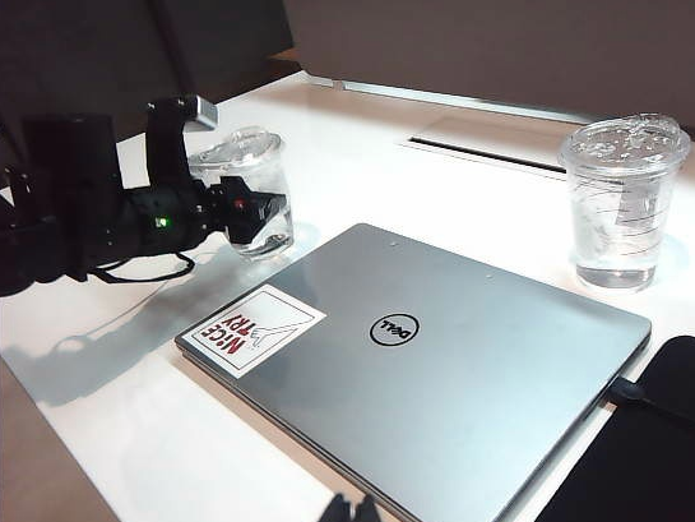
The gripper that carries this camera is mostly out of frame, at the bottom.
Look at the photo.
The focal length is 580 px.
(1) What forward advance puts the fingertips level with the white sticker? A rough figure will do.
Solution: About 13 in.
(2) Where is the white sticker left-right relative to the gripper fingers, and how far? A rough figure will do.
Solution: Left by 5 in.
